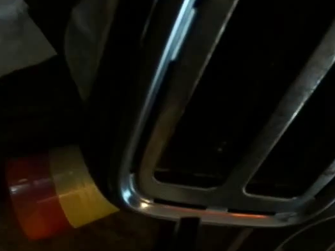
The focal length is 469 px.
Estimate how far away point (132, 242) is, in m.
0.567
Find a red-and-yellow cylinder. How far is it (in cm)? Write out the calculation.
Position in the image: (56, 195)
Endpoints: (47, 152), (72, 228)
Apparent size = sqrt((72 - 47)^2 + (228 - 152)^2) = 80 px
Real size: about 7.5 cm
Distance from the camera = focal length * real size / apparent size = 469 * 7.5 / 80 = 44.0 cm
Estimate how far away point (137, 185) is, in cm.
21.9
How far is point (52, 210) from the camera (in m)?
0.421
